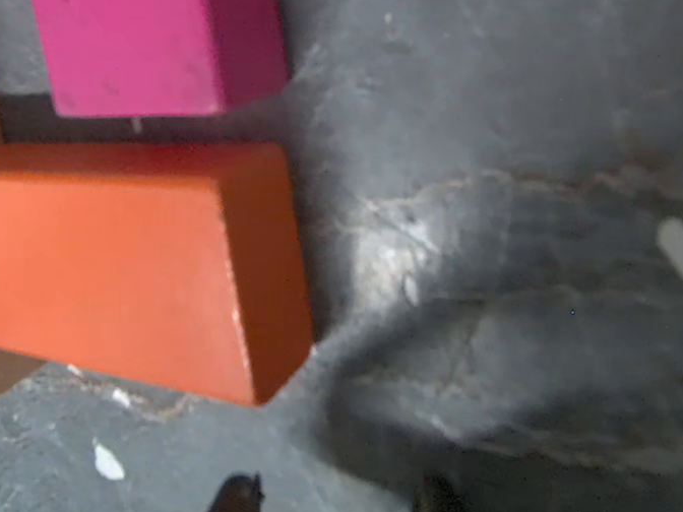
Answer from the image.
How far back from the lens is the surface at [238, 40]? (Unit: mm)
76
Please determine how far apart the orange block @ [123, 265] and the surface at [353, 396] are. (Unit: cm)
3.7
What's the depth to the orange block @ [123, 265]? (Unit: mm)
93
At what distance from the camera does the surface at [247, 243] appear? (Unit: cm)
8.6
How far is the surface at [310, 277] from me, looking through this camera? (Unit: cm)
9.9
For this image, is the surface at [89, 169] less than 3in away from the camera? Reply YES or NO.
NO
